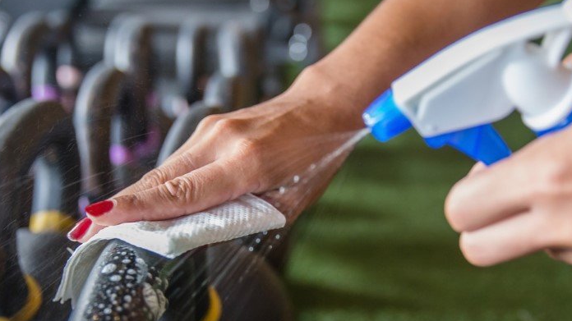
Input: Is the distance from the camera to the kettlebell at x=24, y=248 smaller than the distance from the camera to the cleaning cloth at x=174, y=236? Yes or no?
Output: No.
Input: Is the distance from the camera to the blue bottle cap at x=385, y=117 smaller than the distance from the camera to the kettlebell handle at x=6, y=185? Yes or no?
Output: Yes.
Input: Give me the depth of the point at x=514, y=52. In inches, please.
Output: 22.9 inches.
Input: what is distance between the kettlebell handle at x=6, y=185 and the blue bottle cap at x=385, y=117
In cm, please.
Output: 27.3 centimetres.
